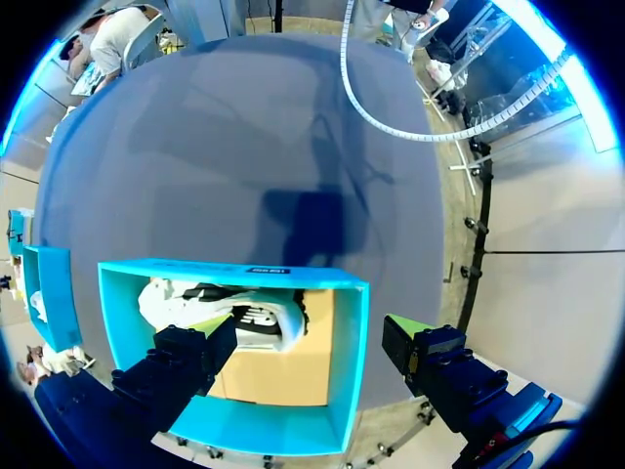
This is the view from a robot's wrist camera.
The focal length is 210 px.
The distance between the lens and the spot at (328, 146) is 36 centimetres.
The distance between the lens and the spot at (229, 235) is 33 centimetres.
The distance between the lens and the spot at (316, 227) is 35 centimetres.
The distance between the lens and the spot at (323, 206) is 35 centimetres.
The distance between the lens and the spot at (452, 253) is 123 centimetres.
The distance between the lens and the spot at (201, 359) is 6 centimetres.
